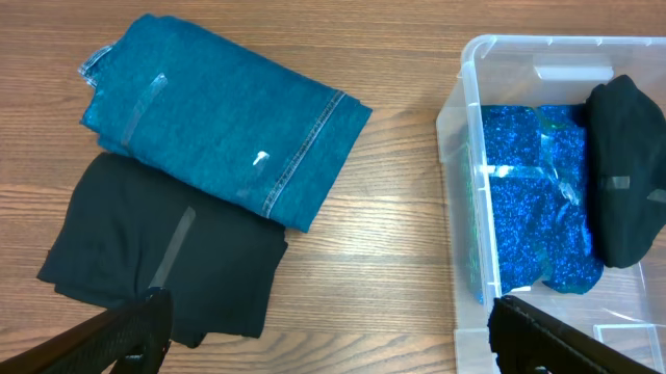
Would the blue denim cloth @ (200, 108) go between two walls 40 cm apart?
yes
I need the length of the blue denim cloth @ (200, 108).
Estimated 31 cm.
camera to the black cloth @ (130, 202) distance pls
Looks like 37 cm.
